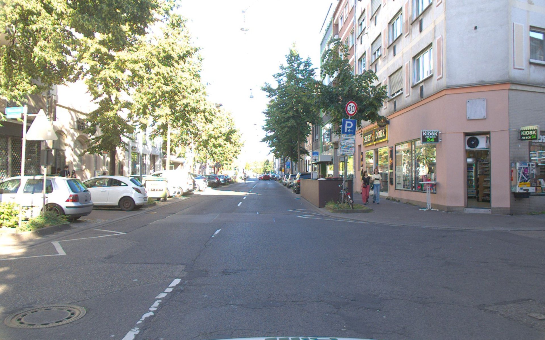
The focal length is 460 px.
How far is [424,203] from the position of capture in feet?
65.8

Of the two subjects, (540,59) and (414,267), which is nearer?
(414,267)

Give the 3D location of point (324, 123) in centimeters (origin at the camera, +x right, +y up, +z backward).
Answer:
(545, 484, -5275)

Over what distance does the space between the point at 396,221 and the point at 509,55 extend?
706 centimetres

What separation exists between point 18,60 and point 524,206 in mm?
18045

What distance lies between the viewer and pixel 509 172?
16420 millimetres

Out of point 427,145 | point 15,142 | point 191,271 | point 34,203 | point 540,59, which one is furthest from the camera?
point 15,142

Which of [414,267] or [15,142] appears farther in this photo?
[15,142]

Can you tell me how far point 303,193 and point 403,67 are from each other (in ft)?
38.9

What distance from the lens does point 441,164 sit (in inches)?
713

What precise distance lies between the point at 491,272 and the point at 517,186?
10.2m

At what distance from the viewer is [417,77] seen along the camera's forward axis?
21553 millimetres

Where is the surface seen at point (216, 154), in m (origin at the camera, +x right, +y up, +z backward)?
(-7.63, 1.58, -57.96)

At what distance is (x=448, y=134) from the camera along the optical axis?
57.4ft

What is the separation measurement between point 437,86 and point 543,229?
7129 mm

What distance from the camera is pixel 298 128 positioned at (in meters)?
47.3

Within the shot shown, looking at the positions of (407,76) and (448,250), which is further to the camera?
(407,76)

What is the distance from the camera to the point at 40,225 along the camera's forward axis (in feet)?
40.2

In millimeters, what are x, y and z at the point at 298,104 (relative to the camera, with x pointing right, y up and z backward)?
(2216, 6177, -47590)

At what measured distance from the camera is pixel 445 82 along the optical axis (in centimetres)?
1775

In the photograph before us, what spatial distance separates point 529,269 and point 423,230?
5663mm

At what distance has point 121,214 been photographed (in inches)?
763

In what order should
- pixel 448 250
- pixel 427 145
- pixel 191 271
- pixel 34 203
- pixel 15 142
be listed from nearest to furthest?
pixel 191 271
pixel 448 250
pixel 34 203
pixel 427 145
pixel 15 142
